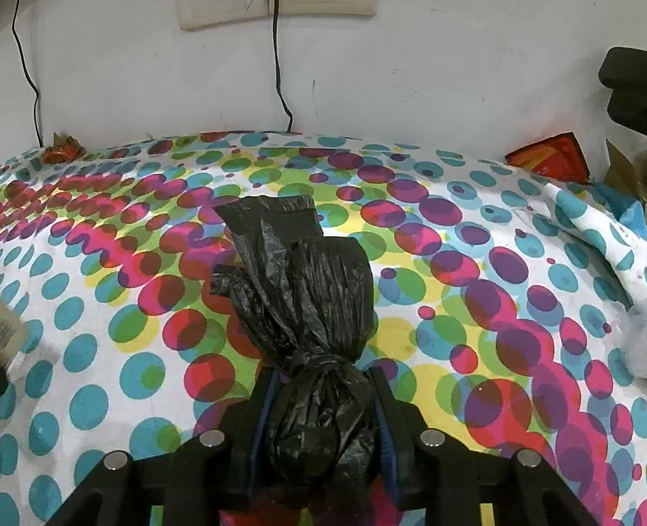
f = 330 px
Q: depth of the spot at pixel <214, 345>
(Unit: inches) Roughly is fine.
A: 5 inches
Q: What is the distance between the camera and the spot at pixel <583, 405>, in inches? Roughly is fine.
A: 4 inches
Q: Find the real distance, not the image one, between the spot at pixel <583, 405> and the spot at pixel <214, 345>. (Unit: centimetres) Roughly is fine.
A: 18 centimetres
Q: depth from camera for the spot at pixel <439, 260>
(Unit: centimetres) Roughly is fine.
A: 17 centimetres
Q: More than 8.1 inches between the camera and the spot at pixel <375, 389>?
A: nope
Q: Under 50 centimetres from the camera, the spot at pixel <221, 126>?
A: yep
